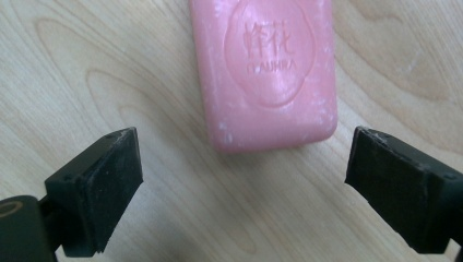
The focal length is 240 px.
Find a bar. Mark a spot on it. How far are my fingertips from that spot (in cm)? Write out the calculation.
Where the fingertips would meet: pixel (249, 144), depth ~ 11.2 cm
Bar: pixel (266, 70), depth ~ 8.1 cm
Forward = object depth - fingertip depth = 8.1 - 11.2 = -3.1 cm
Right of the fingertips ~ 0.3 cm
Down from the fingertips ~ -2.7 cm
Straight-line distance = sqrt(forward**2 + right**2 + down**2) = sqrt((-3.1)**2 + 0.3**2 + (-2.7)**2) = 4.1 cm
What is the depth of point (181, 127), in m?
0.112
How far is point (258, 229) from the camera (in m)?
0.118
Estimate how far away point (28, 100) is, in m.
0.110
